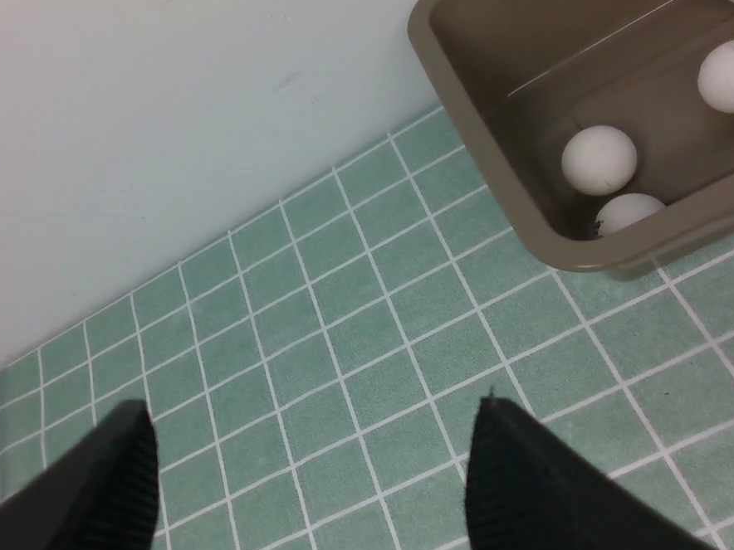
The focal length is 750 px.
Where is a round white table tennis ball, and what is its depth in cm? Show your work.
Pixel: (600, 149)
Endpoints: (599, 125), (599, 195)
Size in the image = 195 - 125 = 70 px
Real size ≈ 4.1 cm
Depth = focal length * real size / size in the image = 750 * 4.1 / 70 = 43.9 cm
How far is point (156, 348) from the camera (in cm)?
56.7
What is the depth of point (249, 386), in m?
0.508
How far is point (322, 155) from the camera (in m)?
0.549
